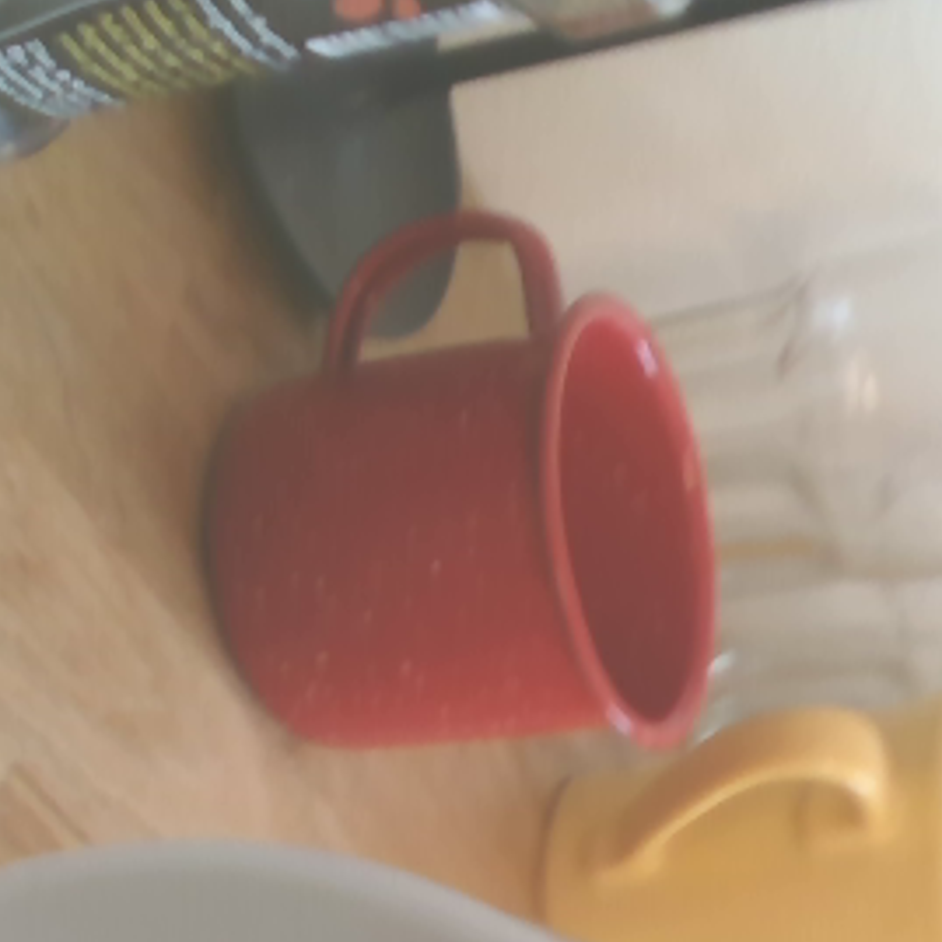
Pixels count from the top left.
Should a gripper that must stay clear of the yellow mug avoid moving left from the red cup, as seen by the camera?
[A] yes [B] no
B
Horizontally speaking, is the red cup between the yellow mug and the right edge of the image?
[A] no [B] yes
A
